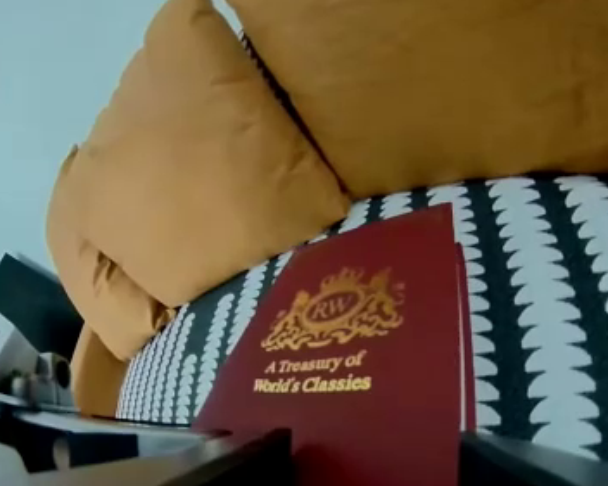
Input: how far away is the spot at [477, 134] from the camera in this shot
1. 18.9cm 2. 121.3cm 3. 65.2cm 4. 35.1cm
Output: 1
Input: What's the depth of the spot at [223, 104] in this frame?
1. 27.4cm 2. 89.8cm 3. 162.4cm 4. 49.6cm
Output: 1
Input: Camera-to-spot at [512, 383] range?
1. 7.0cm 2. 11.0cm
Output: 2
